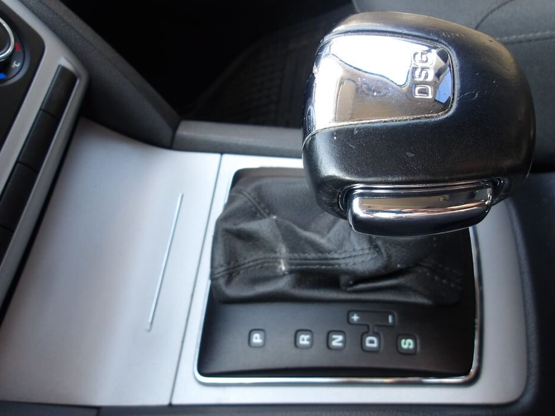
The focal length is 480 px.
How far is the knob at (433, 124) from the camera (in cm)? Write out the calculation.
Edge pixels: (303, 124), (535, 124)
Actual size ≈ 8.2 cm
Apparent size = 535 − 303 = 232 px
Distance from the camera = focal length × actual size / apparent size = 480 × 8.2 / 232 = 17.0 cm
